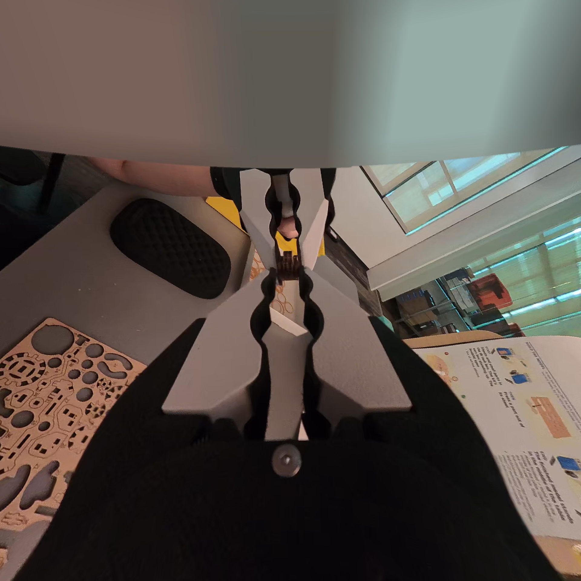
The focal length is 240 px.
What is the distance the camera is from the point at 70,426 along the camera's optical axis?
227 millimetres

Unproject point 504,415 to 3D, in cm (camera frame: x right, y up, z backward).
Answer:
(36.0, -20.9, -40.9)

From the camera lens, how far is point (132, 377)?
280mm

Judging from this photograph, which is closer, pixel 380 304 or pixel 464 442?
pixel 464 442

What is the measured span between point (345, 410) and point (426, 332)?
453.7 centimetres

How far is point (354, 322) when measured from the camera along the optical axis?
3.63 inches

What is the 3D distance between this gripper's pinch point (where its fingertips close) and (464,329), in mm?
5135

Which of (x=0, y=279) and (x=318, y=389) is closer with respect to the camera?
(x=318, y=389)

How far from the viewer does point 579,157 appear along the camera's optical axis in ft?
8.466

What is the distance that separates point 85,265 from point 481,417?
25.26 inches

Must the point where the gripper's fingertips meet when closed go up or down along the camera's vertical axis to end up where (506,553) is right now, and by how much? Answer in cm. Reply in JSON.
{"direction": "down", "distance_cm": 5.6}

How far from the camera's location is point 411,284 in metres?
3.577

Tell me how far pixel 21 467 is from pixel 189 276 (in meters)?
0.253

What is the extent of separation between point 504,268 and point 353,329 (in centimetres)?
501.8

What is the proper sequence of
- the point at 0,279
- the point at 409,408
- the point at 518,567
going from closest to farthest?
the point at 518,567 < the point at 409,408 < the point at 0,279

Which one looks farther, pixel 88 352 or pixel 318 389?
pixel 88 352

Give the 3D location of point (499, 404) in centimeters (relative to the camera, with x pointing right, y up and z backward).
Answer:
(36.1, -19.6, -42.1)

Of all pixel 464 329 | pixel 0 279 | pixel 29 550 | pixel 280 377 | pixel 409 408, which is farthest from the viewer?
pixel 464 329

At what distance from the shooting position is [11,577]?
174 mm

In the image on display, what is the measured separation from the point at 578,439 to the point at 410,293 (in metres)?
3.721

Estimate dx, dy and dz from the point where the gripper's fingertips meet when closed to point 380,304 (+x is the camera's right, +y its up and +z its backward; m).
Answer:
(1.376, -0.227, -3.555)

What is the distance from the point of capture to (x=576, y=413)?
1.249ft

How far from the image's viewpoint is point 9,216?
37.8 cm

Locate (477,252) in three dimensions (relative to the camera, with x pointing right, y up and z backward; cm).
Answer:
(239.4, 48.3, -312.2)

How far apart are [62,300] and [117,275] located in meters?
0.066

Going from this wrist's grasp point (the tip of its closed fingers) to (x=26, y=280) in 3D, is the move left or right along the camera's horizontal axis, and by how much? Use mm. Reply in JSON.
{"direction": "left", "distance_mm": 270}

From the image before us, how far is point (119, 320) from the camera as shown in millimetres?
297
